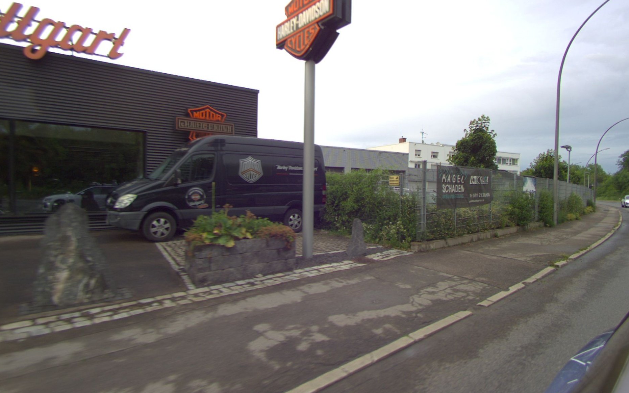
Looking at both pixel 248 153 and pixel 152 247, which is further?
pixel 248 153

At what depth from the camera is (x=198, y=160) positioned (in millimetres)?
8241

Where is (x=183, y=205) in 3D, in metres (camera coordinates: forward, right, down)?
(7.94, -3.11, 0.21)

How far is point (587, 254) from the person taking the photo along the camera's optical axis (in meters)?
8.56

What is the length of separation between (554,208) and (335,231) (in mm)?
11098

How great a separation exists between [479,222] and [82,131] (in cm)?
1281

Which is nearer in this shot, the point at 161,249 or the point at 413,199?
the point at 161,249

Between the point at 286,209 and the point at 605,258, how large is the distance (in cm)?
811

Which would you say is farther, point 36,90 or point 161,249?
point 36,90

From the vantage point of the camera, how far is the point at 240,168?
8710mm

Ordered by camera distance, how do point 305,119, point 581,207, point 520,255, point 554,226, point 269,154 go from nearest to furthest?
point 305,119
point 520,255
point 269,154
point 554,226
point 581,207

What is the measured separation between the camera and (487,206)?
10.7 metres

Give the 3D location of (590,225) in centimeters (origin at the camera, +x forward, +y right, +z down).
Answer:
(1620, 1322, 131)

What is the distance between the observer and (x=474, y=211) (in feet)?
33.4

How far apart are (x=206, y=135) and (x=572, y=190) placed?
22246mm

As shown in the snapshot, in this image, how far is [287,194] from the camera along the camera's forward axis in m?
9.55

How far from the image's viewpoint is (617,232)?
1387 centimetres

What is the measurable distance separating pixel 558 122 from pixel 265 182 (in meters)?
14.6

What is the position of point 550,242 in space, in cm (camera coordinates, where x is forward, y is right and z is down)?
(1013, 708, 133)

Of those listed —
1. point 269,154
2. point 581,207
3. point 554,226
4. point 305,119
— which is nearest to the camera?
point 305,119

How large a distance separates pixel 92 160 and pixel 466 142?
82.4ft

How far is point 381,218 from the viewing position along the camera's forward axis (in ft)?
30.1

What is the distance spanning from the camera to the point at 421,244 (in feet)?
25.5
